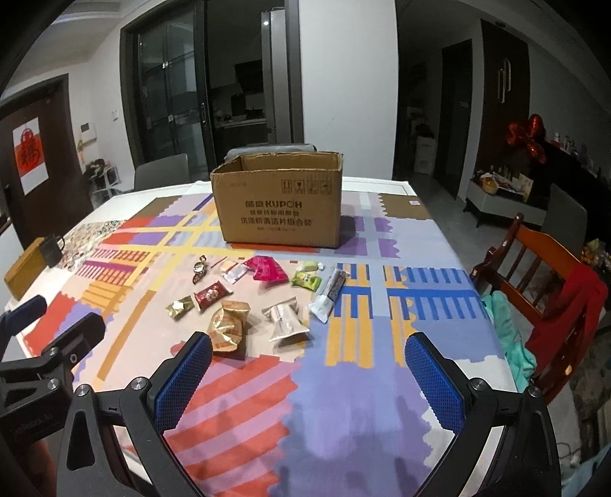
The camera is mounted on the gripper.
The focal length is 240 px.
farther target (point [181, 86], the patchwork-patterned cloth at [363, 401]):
Point [181, 86].
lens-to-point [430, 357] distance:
8.4 cm.
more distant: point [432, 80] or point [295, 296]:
Point [432, 80].
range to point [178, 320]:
30.6 cm.
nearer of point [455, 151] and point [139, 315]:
Point [139, 315].
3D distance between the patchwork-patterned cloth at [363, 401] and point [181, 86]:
207.2 cm.
